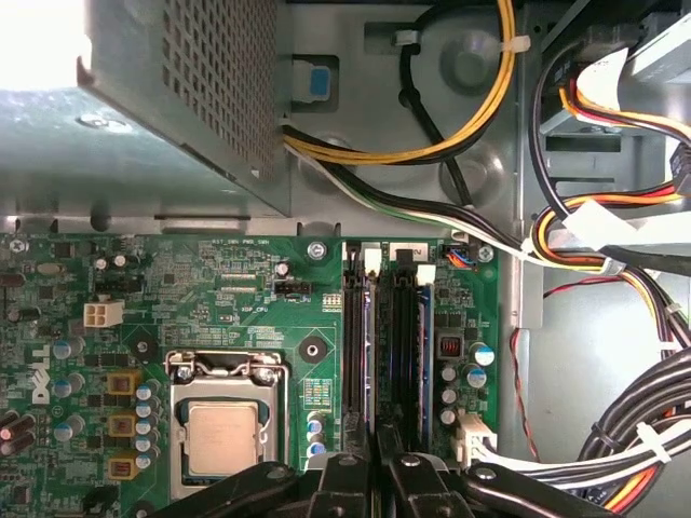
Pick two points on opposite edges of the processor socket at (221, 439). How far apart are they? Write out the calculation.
Actual span: about 3.0 cm
Edge pixels: (188, 439), (257, 439)
Apparent span = 257 - 188 = 69 px
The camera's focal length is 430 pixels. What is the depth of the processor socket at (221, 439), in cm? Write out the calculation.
Depth = focal length * actual span / apparent span = 430 * 3.0 / 69 = 18.7 cm
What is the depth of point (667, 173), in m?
0.186
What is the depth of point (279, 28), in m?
0.163
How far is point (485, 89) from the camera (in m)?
0.195
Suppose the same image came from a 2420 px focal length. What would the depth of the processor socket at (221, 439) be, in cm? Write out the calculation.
Depth = focal length * actual span / apparent span = 2420 * 3.0 / 69 = 105.2 cm
